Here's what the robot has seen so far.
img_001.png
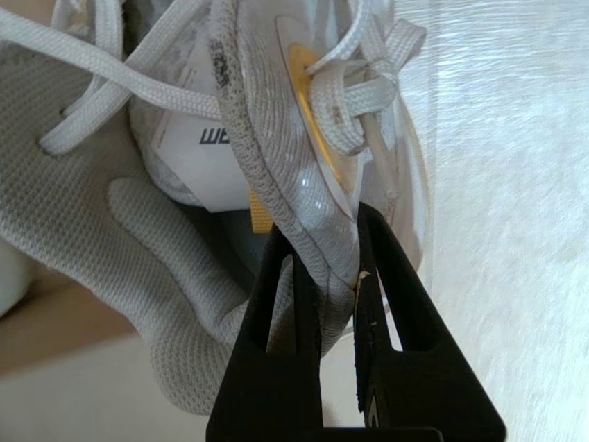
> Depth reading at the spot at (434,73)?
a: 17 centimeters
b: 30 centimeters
b
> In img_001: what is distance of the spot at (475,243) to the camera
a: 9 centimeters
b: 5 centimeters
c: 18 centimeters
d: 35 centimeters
d
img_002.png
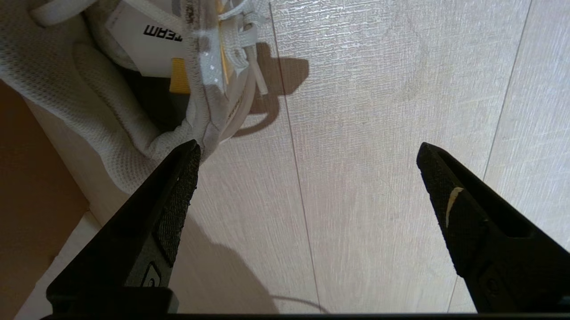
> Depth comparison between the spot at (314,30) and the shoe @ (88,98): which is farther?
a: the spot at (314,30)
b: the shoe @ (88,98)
a
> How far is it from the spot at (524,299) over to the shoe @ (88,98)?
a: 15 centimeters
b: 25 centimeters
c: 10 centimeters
a
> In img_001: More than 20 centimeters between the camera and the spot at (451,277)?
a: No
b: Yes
b
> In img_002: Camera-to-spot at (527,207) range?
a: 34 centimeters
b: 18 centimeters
a
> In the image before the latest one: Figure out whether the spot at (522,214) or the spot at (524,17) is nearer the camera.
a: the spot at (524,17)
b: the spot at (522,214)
a
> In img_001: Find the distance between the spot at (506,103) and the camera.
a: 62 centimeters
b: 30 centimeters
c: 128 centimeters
b
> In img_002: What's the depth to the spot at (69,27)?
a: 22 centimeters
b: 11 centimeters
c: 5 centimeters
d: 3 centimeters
b
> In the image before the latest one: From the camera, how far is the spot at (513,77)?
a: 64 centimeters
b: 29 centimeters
b
